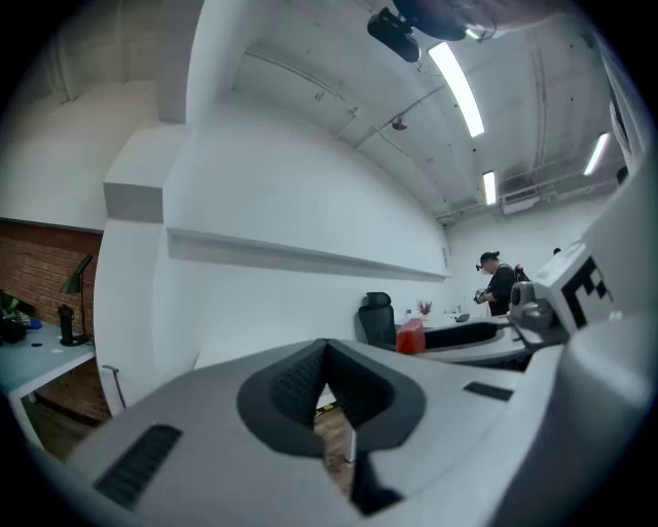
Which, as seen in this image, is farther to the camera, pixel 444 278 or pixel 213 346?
pixel 444 278

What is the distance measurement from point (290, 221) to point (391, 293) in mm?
1628

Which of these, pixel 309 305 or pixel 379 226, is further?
pixel 379 226

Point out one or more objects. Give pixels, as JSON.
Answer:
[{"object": "person", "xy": [501, 283]}]

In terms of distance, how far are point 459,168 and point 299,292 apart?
12.546ft

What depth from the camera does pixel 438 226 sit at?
13.532 ft

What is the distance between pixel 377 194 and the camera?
2043 millimetres

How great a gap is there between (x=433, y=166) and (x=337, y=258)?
2.894 meters

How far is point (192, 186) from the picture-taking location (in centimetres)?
70.9

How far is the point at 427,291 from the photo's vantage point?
9.589ft

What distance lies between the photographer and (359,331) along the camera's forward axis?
1535 millimetres

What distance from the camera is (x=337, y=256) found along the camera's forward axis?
142.5 cm

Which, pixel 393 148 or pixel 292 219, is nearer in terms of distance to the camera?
pixel 292 219

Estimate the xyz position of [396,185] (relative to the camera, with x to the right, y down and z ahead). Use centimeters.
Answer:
(124.2, -145.5, 259.4)

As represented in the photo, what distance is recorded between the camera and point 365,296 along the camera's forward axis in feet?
5.540

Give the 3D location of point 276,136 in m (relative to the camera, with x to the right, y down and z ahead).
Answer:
(-0.498, -1.177, 1.155)

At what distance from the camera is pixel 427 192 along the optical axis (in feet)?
9.866

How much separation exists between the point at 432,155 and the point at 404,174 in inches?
25.66
